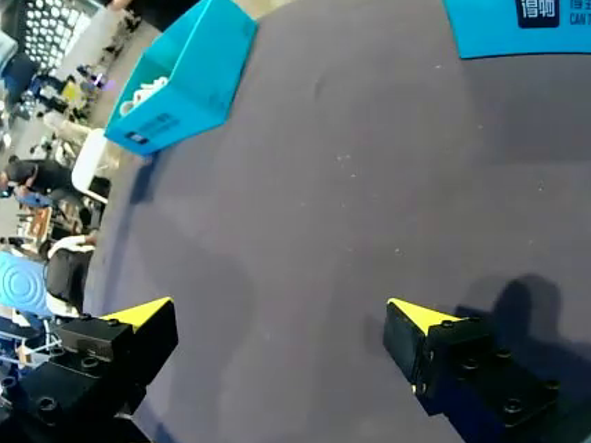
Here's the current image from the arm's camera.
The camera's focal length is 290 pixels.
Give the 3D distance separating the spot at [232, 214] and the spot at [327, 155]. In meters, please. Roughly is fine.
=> About 0.17 metres.
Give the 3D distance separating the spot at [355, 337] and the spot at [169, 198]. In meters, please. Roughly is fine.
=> About 0.46 metres.
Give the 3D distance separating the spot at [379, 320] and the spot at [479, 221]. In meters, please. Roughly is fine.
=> About 0.13 metres.
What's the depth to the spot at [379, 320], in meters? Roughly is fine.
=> About 0.26 metres.
